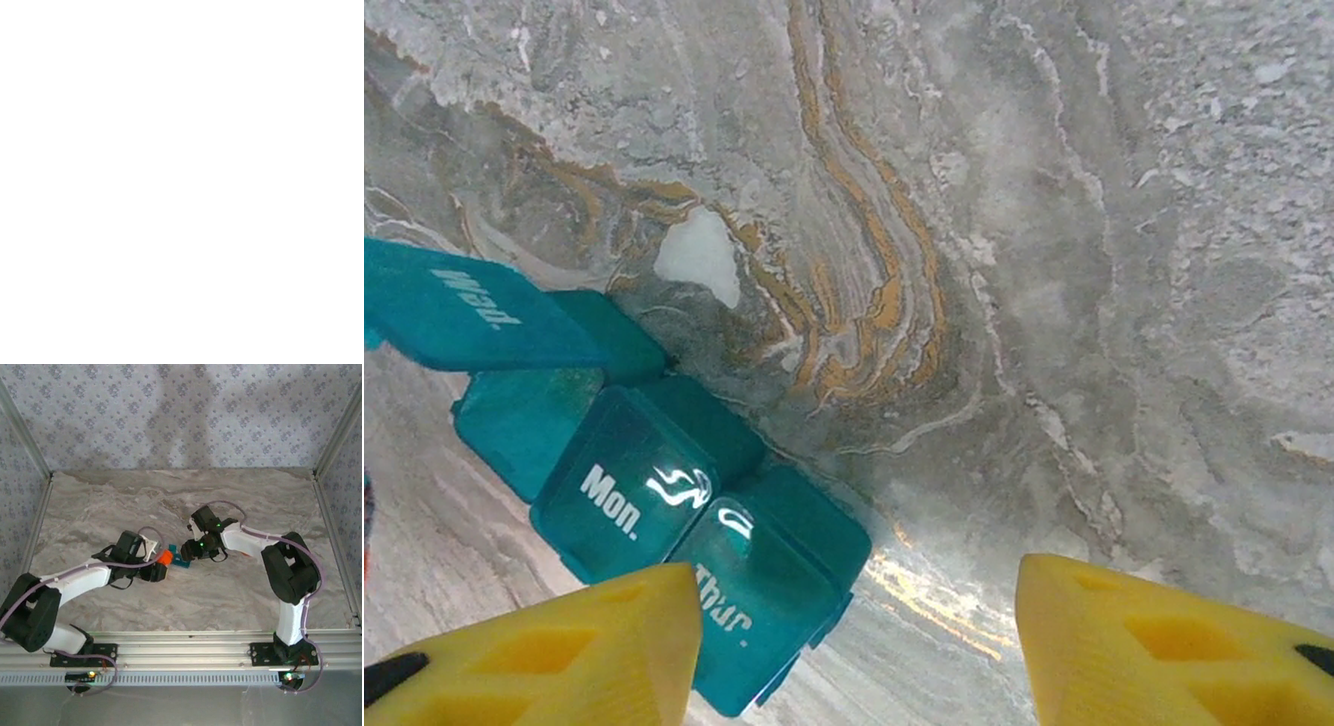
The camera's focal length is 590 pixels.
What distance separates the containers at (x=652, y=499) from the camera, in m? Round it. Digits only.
0.11

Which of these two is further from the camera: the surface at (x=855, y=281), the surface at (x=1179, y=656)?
surface at (x=855, y=281)

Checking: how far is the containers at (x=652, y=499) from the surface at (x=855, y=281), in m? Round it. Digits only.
0.05

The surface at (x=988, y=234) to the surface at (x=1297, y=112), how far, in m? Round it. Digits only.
0.05

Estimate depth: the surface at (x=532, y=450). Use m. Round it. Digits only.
0.12

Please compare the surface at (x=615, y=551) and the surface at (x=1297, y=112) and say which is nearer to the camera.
surface at (x=1297, y=112)

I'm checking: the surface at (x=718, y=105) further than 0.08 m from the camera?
yes

